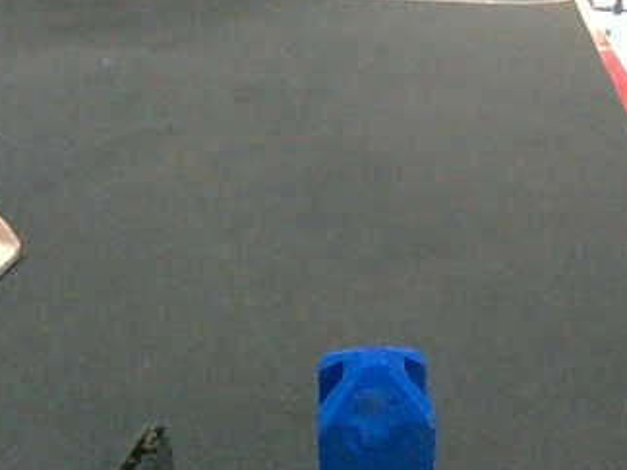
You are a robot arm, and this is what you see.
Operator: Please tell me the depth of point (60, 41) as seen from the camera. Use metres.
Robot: 1.138 m.
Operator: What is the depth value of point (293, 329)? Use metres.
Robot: 0.495 m.
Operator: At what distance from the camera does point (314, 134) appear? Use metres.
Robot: 0.818 m.
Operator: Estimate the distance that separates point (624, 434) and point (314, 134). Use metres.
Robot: 0.503 m.
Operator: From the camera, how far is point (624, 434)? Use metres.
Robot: 0.392 m.
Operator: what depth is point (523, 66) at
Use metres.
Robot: 1.008 m.
